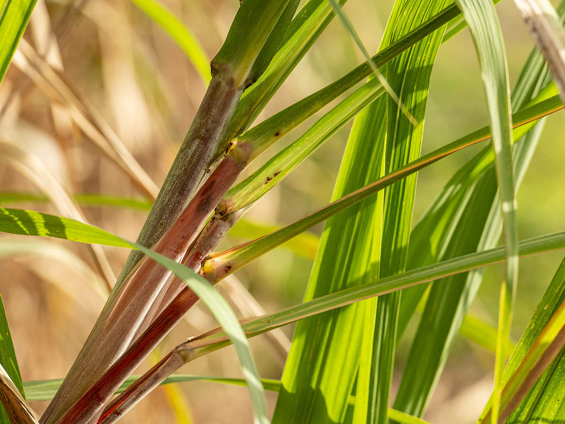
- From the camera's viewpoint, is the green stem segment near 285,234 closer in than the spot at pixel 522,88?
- Yes.
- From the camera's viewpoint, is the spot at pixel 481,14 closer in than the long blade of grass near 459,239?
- Yes.
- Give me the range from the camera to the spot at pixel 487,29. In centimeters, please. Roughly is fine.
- It's about 16 centimeters away.
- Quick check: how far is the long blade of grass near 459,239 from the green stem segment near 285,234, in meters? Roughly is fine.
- I'd say 0.13 meters.
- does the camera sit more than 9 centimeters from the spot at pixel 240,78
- Yes.
